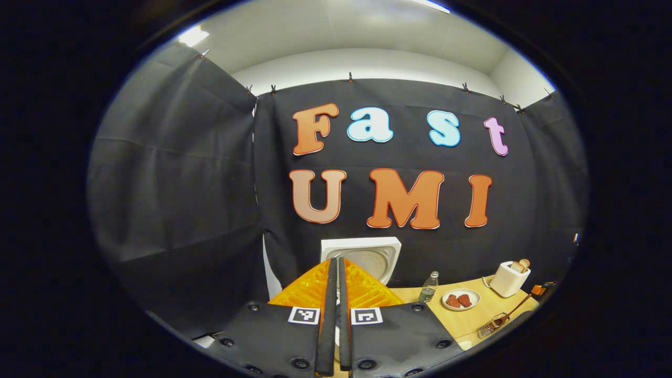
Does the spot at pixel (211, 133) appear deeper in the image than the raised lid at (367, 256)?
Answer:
yep
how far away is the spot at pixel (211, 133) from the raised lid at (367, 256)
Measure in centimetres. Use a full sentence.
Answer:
The Euclidean distance from the raised lid at (367, 256) to the spot at pixel (211, 133) measures 87.7 centimetres.
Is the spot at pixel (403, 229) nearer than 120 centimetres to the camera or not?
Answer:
yep
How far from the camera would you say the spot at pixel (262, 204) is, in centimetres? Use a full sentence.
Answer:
The distance between the lens and the spot at pixel (262, 204) is 94.0 centimetres.
